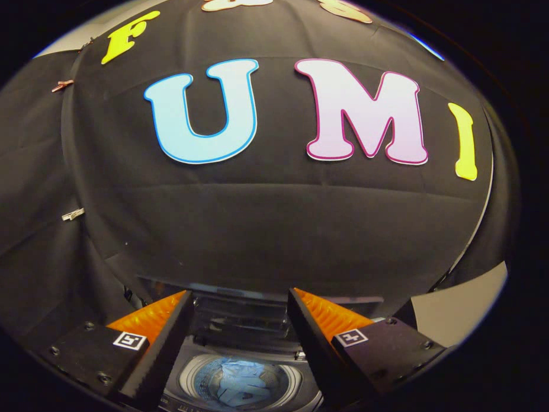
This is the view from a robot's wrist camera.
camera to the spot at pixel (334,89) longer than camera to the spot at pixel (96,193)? No.
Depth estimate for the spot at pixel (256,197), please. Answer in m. The depth of the spot at pixel (256,197) is 0.487 m.
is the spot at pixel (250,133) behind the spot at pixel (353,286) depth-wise No.
